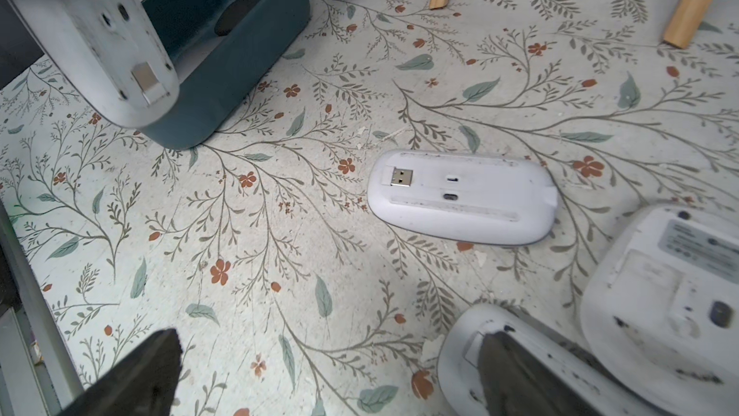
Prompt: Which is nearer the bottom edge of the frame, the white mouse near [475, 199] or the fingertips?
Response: The fingertips

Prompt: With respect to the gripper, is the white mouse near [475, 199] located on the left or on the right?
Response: Right

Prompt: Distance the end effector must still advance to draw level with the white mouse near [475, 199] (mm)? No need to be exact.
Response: Around 102 millimeters

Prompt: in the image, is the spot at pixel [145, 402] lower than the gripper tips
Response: Yes

